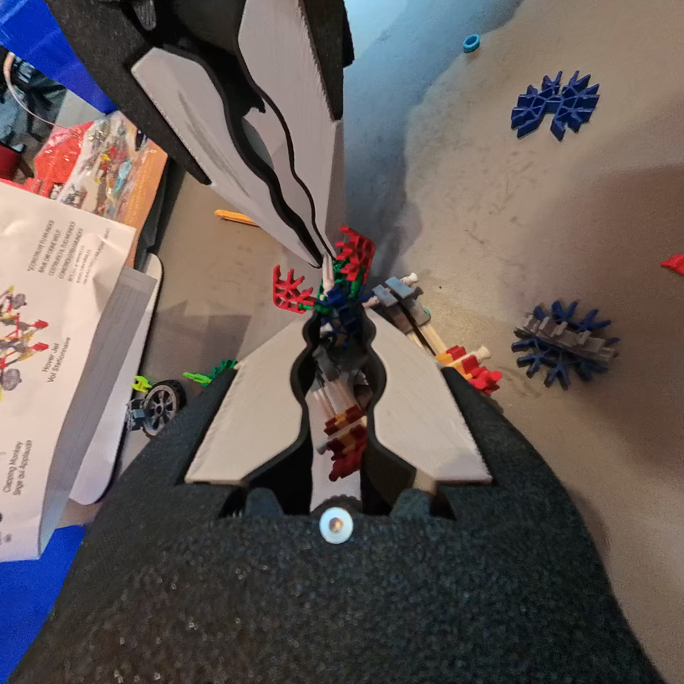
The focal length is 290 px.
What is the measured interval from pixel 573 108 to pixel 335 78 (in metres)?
0.131

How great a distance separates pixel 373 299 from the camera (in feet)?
0.497

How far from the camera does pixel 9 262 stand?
5.07 inches

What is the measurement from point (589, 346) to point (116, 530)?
0.156 metres

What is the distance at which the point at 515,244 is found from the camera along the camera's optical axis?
150 mm

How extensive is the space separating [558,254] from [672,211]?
0.146ft

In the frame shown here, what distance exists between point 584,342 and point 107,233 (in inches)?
8.64

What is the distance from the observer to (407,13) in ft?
0.695

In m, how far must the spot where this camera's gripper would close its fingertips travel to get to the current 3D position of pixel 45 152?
0.585

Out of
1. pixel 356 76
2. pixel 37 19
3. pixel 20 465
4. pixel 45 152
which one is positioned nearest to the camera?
pixel 20 465

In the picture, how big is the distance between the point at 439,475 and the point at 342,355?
0.094 m

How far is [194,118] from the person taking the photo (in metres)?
0.110

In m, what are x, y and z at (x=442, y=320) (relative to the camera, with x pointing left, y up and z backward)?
(-0.055, 0.012, -0.156)

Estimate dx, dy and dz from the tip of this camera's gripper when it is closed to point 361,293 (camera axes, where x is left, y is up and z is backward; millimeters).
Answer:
(-10, 11, -5)

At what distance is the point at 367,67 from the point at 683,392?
0.901ft

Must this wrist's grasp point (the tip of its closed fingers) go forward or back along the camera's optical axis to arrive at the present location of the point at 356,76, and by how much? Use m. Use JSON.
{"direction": "forward", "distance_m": 0.068}

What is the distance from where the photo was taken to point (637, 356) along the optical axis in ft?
0.397

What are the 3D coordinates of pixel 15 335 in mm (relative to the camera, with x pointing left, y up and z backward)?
(146, 3, -128)

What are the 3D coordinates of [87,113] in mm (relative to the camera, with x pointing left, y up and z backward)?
(368, 331, -415)

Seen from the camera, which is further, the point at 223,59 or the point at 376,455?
the point at 223,59

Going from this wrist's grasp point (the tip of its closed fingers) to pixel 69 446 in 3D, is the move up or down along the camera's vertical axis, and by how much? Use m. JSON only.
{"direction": "down", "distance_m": 0.069}

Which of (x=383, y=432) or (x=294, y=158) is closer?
(x=383, y=432)

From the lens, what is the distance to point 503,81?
17.1cm

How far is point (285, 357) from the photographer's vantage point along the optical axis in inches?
3.91

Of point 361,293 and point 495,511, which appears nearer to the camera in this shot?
point 495,511

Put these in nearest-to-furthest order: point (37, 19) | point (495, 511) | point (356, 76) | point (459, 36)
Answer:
point (495, 511), point (459, 36), point (356, 76), point (37, 19)

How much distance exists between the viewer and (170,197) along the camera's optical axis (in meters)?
0.286
